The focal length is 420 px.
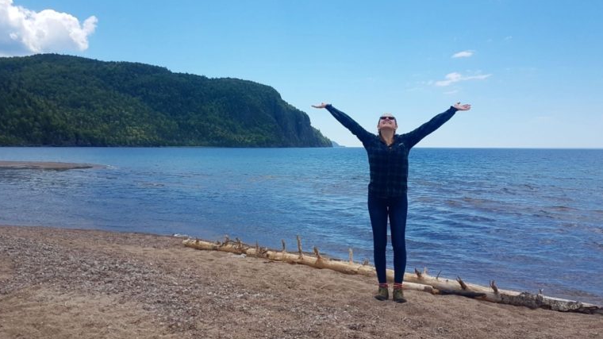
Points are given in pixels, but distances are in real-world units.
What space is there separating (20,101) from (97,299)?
13.7ft

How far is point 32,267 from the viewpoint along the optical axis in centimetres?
862

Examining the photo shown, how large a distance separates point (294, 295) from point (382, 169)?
341cm

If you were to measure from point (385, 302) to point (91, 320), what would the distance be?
5441 mm

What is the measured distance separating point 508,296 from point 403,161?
5.14m

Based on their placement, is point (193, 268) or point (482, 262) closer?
point (193, 268)

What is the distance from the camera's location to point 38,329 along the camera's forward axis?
565cm

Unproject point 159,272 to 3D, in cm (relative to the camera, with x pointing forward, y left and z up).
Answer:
(1016, 350, -253)

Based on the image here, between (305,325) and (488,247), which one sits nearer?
(305,325)

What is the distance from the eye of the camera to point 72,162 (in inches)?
2933

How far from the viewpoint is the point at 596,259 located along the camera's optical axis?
16690 mm

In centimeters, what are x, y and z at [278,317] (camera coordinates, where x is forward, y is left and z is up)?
(751, 43, -264)

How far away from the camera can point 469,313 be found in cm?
885

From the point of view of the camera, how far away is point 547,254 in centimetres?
1748

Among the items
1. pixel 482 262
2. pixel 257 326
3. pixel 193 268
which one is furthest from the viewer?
pixel 482 262

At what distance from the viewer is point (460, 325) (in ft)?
26.0

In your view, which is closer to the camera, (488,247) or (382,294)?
(382,294)

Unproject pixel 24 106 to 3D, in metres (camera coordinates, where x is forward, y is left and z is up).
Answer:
(4.99, 3.40, 0.77)

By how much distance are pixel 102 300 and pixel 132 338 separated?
1.77 meters

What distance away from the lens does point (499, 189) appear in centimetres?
4467

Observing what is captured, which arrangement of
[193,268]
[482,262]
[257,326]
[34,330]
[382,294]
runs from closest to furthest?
[34,330]
[257,326]
[382,294]
[193,268]
[482,262]

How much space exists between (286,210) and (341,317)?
2040 cm

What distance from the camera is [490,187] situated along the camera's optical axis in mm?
46163
